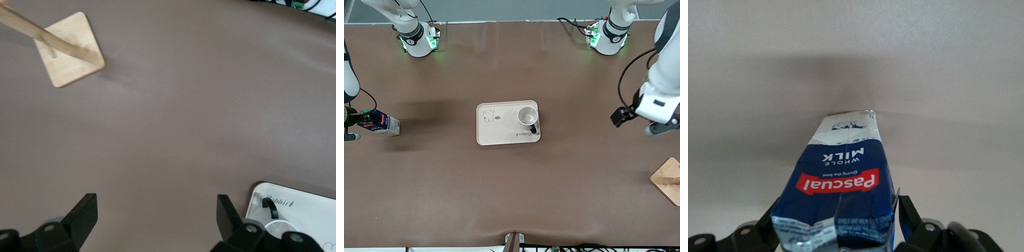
Distance from the fingertips to the milk at (843,179): 4 centimeters.
